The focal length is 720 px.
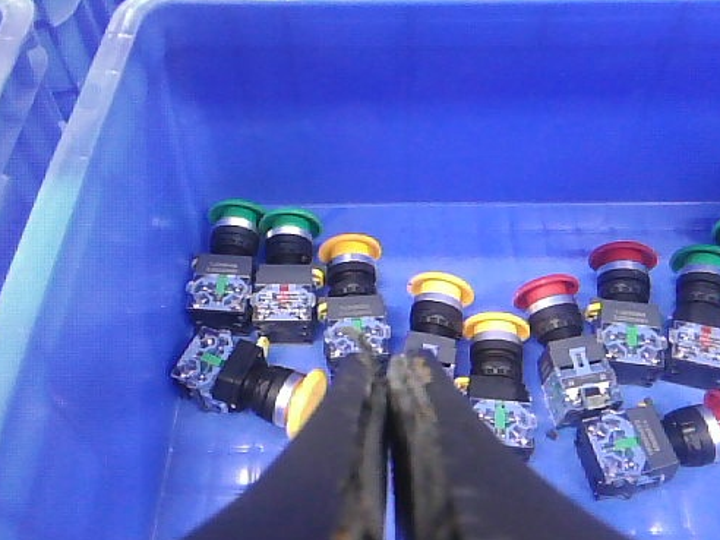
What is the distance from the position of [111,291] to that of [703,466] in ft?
1.001

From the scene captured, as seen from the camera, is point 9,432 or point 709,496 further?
point 709,496

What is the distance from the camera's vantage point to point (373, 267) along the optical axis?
42.1 cm

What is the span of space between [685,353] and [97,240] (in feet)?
0.985

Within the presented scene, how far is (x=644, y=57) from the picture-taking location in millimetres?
375

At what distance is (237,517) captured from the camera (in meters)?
0.069

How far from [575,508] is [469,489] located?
0.034 feet

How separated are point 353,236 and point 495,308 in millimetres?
96

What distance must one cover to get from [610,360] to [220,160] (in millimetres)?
253

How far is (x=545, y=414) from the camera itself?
391 millimetres

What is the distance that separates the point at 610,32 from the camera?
14.27 inches

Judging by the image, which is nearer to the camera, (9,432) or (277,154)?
(9,432)

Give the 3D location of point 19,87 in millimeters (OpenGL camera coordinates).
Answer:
(-162, 88, -348)

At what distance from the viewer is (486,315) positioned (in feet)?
1.296

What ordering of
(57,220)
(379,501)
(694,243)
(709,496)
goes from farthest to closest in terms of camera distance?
1. (694,243)
2. (709,496)
3. (57,220)
4. (379,501)

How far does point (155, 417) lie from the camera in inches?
14.54

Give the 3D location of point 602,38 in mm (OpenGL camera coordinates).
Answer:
(126, 120, -366)

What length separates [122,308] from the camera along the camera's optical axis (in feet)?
1.072

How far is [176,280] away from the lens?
40.1cm

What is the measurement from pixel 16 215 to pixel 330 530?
0.307m

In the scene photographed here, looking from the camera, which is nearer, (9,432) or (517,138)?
(9,432)

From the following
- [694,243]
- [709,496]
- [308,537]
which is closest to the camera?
[308,537]

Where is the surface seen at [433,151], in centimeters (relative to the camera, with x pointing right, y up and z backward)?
(4.5, 7.2, -43.3)
